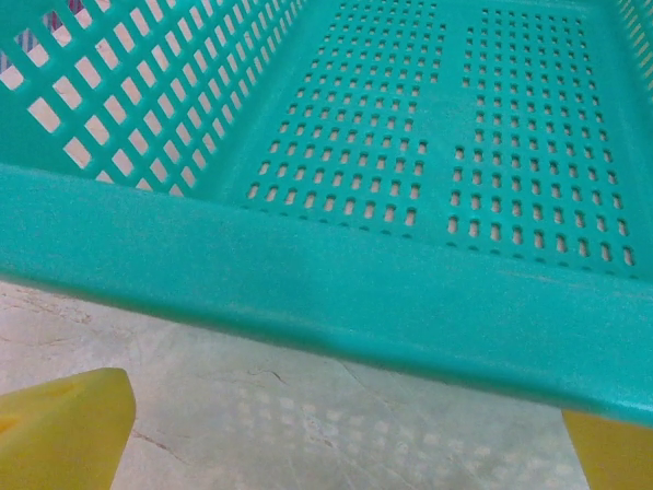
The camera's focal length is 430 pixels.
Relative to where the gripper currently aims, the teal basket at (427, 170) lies 39 mm right and 8 mm up.
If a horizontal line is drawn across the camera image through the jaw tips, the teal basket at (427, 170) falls above it.
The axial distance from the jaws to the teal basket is 128 mm.
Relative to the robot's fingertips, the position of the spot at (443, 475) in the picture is lower.
